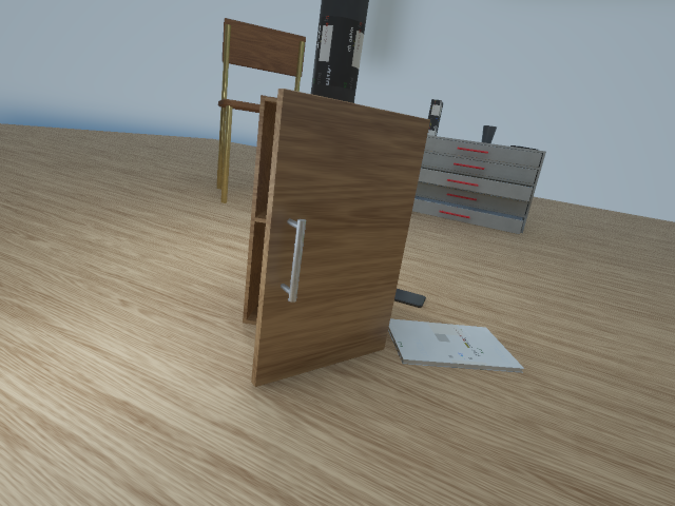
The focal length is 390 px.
> What is the distance between the camera and the book at column 450, row 346?
A) 104.7 inches B) 17.2 inches C) 57.4 inches D) 31.5 inches
D
> What is the distance between the camera and the point at column 288, row 428?
A) 14.8 inches B) 7.4 inches C) 20.9 inches D) 10.4 inches
C
> What is the distance between the camera and the point at column 541, row 387?
A) 6.5 inches B) 13.5 inches C) 3.1 inches D) 28.3 inches
D
> What is the distance between the camera and the point at column 274, row 101?
A) 26.2 inches B) 7.8 inches C) 14.3 inches
A
> What is the distance between the camera and the point at column 474, row 359?
A) 17.8 inches B) 10.6 inches C) 29.9 inches
C
> What is the distance between the camera and the point at column 90, row 268?
A) 106.0 inches B) 74.5 inches C) 52.3 inches D) 36.8 inches
D
